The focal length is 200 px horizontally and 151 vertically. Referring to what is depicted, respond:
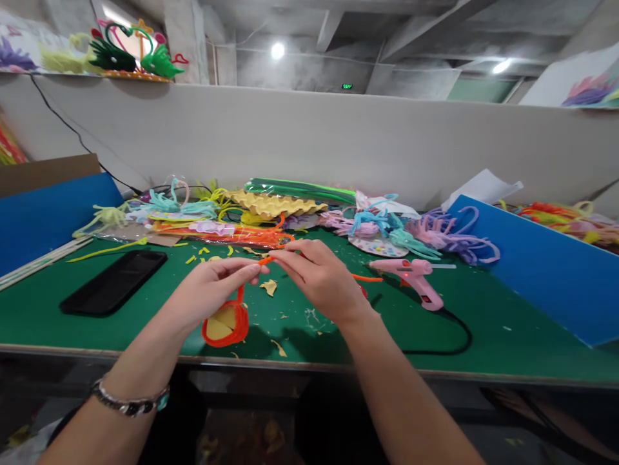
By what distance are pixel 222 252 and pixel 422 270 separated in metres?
0.372

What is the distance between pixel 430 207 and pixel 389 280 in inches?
22.04

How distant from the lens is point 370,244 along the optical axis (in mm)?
537

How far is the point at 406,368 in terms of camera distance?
0.213m

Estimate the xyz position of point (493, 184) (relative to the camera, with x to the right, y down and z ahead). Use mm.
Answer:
(420, -147, 564)

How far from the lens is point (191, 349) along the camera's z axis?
0.773 ft

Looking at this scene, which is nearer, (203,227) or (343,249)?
(203,227)

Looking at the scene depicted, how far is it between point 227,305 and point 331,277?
13.1 centimetres

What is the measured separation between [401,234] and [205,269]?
0.471m

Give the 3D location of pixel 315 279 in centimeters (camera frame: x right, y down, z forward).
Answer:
(0.4, 5.6, 18.8)

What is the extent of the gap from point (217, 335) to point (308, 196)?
47.8cm

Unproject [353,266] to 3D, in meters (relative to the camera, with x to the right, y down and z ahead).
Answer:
(0.088, 0.096, 0.458)

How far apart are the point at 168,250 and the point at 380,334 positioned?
0.428 m

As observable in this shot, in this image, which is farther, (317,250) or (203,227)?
(203,227)

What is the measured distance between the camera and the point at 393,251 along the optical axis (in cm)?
53.0

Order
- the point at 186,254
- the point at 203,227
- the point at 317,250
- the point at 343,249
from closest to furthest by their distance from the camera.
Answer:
the point at 317,250, the point at 186,254, the point at 203,227, the point at 343,249

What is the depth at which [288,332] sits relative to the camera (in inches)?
11.26

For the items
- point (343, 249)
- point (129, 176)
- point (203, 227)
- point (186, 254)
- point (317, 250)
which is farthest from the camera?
point (129, 176)

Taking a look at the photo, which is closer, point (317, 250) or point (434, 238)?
point (317, 250)

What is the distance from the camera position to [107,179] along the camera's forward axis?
44.6cm

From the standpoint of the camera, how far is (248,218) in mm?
528

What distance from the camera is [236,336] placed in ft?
0.703

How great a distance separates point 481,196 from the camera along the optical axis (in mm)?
586
